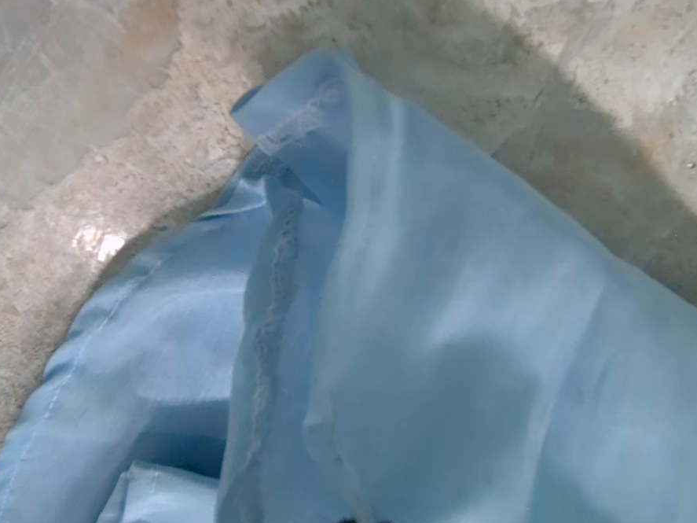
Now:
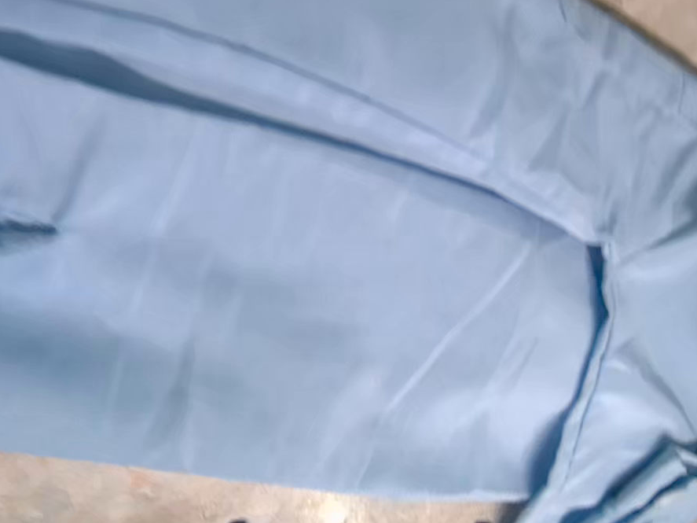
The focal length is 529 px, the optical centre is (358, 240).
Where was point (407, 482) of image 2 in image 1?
out of view
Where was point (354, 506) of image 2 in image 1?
out of view
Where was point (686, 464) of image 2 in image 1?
out of view
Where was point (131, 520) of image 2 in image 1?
out of view
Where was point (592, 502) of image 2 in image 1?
out of view
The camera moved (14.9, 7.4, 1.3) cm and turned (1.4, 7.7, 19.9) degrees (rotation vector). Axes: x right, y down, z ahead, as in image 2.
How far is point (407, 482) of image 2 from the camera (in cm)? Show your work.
In image 1: out of view, so can't triangulate
Estimated depth ≈ 29.7 cm
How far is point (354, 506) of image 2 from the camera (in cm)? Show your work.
In image 1: out of view, so can't triangulate
Estimated depth ≈ 31.1 cm
